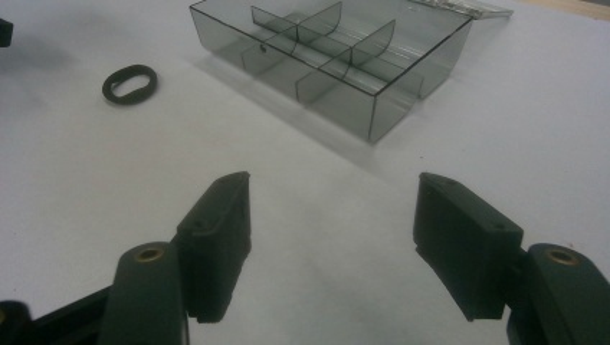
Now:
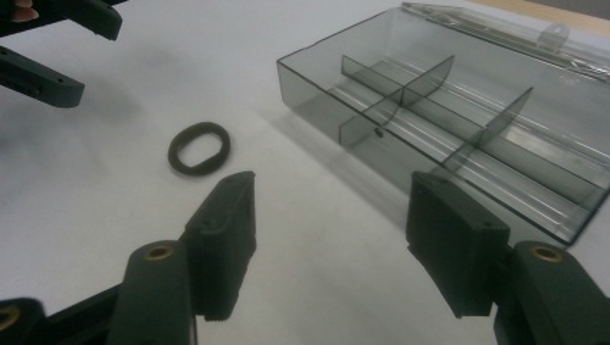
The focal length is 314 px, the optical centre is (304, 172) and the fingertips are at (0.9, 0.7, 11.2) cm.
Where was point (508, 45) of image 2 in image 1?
out of view
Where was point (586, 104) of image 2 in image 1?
[428, 27]
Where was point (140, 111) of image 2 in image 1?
[72, 60]
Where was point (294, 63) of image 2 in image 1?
[207, 8]
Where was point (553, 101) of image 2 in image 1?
[409, 29]
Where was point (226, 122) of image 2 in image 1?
[154, 64]
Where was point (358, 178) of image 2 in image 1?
[263, 96]
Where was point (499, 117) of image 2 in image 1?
[367, 40]
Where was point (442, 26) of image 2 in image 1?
out of view
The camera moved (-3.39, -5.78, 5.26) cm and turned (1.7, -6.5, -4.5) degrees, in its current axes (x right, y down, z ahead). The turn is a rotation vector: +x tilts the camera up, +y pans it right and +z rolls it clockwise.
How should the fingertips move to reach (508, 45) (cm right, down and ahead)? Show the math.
Match in image 1: out of view, so can't triangulate
Depth ≈ 20.6 cm
Right of the camera ≈ 13.6 cm
Down from the camera ≈ -8.4 cm
Offset = (right, down, depth) − fingertips = (13.6, -8.4, 20.6) − (0.9, 0.7, 11.2) = (12.7, -9.1, 9.4) cm
If I closed now, would that point be between the fingertips? no
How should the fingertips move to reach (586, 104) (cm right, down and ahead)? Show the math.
Match in image 1: (428, 27)
Lens distortion: small
Without the rotation = (428, 27) rotated by (-1.7, 6.5, 4.5) degrees = (481, 42)
Disparity in x = 481 − 586 = -105 px
Pixels from centre = 481 − 304 = 177 px
Depth = (focal length × move right − pixels from centre × move ahead) ÷ disparity = (314 × (-3.39) − 177 × 5.26) ÷ (-105) = (-1064.46 − 931.02) ÷ (-105) = -1995.48 ÷ (-105) = 19.0 cm
Right of the camera ≈ 17.2 cm
Down from the camera ≈ -4.2 cm
Offset = (right, down, depth) − fingertips = (17.2, -4.2, 19.0) − (0.9, 0.7, 11.2) = (16.3, -4.9, 7.8) cm
If I closed now, would that point be between the fingertips? no
